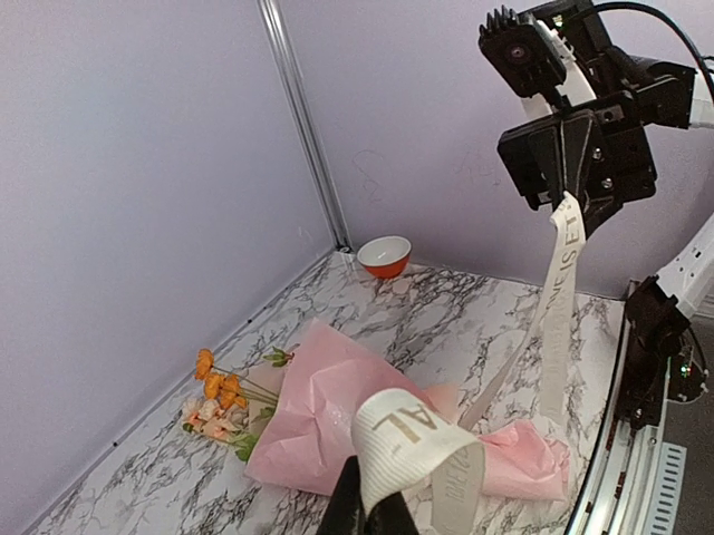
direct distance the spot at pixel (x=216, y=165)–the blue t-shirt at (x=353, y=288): Not in the image.
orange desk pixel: Orange desk not found.
the ribbon at (x=558, y=290) depth value: 18 cm.
camera range to the spot at pixel (x=180, y=135): 64 cm.
viewer distance to the spot at pixel (x=308, y=246): 96 cm.
